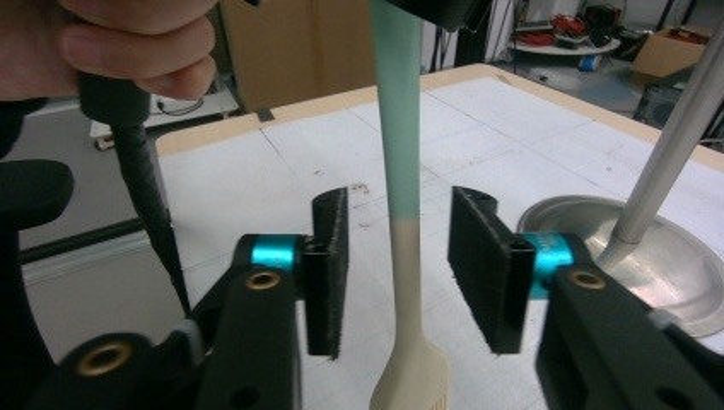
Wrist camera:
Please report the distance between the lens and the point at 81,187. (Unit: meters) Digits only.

1.45

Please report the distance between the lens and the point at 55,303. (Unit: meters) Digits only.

1.00

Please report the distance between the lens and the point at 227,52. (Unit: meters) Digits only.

1.85

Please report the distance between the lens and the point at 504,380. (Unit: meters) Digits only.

0.21

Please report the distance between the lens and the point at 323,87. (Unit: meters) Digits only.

1.89

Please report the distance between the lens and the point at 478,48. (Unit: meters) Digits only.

1.34

